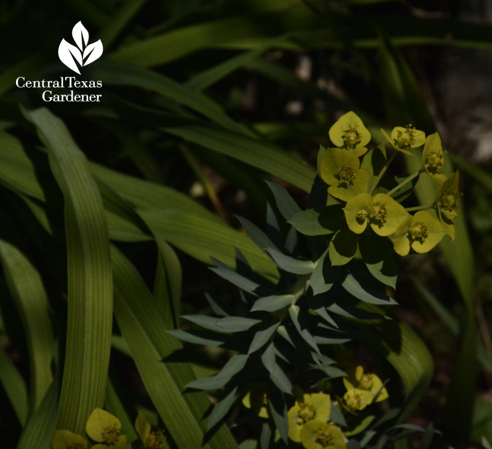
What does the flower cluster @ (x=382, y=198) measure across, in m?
About 0.077 metres

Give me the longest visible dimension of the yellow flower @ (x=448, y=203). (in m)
About 0.032 metres

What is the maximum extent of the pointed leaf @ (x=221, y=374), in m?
About 0.037 metres

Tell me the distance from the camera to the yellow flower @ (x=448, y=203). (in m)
About 0.339 metres

